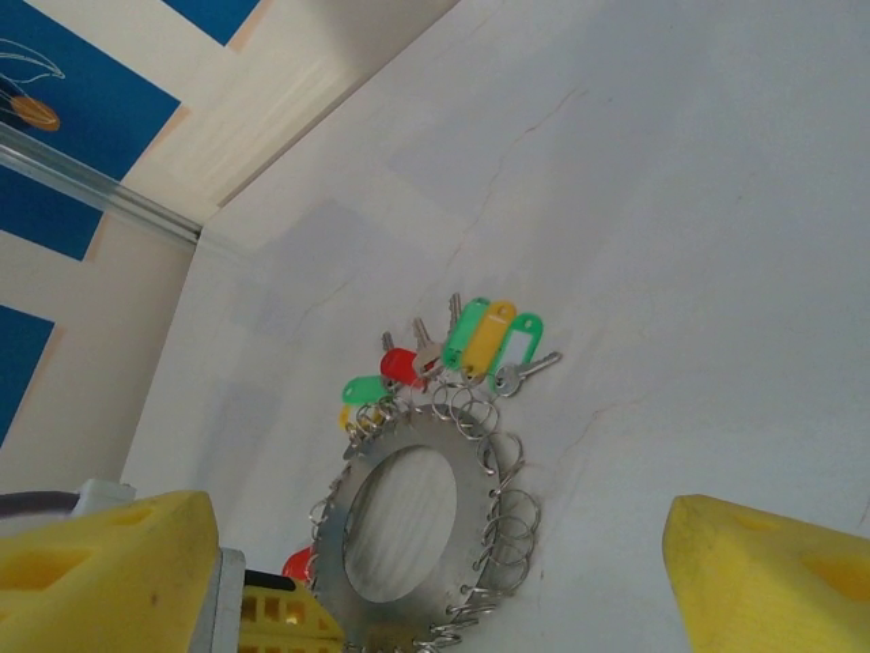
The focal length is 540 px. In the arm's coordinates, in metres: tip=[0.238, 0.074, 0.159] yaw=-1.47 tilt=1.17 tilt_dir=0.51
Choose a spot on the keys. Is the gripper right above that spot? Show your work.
Keys: at (465, 335)
Going straight down, the gripper lands at: (732, 581)
Offset right in the image ~ -0.115 m
Offset up in the image ~ 0.143 m
Image right, in the arm's axes = (cos(yaw), sin(yaw)) = (cos(-1.47), sin(-1.47)) = (0.101, -0.995)
Image up, in the arm's axes = (-sin(yaw), cos(yaw)) = (0.995, 0.101)
Move = offset right * image right + offset up * image up = -0.115 * (0.101, -0.995) + 0.143 * (0.995, 0.101) = (0.131, 0.129) m
Goal = tip + move = (0.238, 0.074) + (0.131, 0.129) = (0.369, 0.203) m
Length of the move = sqrt(0.131**2 + 0.129**2) = 0.184 m
Lined up (within 0.02 m)? 0.184 >= 0.02, so no
